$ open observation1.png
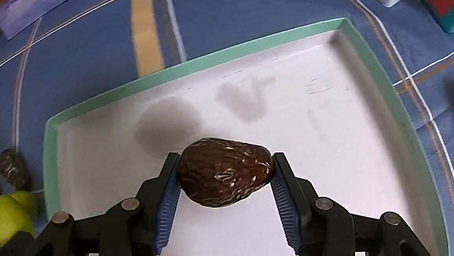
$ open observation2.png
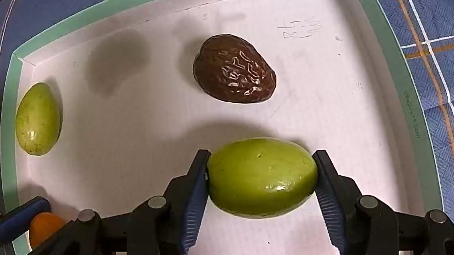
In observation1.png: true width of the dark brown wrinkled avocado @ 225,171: 4.2 cm.
